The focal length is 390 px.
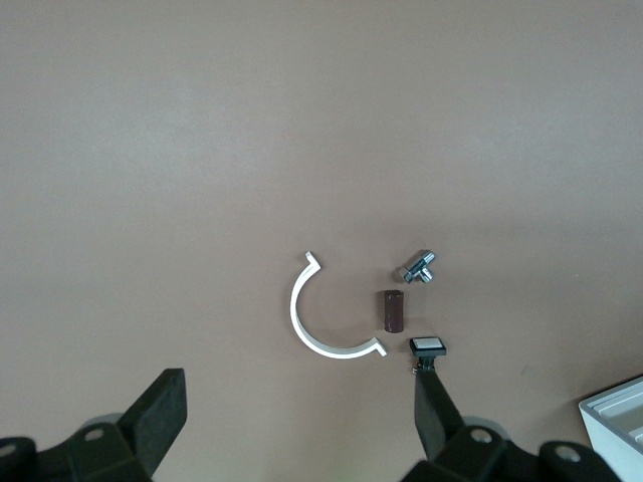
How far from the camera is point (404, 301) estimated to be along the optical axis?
614 millimetres

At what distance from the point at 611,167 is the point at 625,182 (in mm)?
34

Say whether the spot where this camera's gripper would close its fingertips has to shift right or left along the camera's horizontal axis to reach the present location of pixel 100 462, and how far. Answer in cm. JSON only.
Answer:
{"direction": "left", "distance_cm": 4.7}

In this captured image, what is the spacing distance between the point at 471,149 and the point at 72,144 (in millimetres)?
580

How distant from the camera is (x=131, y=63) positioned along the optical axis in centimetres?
53.7

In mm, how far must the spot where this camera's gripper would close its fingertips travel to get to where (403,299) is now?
448

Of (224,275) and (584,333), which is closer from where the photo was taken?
(224,275)

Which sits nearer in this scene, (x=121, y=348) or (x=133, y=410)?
(x=133, y=410)

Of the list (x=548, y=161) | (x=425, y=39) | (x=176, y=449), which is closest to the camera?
(x=425, y=39)

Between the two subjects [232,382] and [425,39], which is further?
[232,382]

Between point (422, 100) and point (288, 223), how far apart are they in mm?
265

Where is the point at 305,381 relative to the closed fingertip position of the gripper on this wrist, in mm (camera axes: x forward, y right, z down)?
(463, -20, 157)

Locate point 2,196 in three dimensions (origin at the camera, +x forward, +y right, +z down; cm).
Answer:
(55.8, -46.5, -7.1)

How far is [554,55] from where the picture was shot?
0.563m

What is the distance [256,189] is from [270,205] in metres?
0.031

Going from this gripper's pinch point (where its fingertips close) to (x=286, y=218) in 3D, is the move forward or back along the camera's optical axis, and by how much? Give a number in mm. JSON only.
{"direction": "forward", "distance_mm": 419}

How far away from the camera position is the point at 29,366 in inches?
23.68

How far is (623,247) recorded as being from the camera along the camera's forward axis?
0.619 m

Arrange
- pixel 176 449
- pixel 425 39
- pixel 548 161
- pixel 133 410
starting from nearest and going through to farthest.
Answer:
pixel 133 410 < pixel 425 39 < pixel 548 161 < pixel 176 449

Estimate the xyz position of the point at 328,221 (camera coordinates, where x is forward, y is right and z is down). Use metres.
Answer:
(0.587, 0.005, -0.036)

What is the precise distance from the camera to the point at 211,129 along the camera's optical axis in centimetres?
55.6

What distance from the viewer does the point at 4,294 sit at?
1.907 ft

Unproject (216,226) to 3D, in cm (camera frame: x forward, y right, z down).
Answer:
(58.0, -16.1, -2.8)

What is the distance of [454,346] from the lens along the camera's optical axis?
63.1cm

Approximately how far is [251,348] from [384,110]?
415 mm

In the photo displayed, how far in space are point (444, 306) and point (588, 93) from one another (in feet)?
1.260

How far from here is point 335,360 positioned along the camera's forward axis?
62.4cm
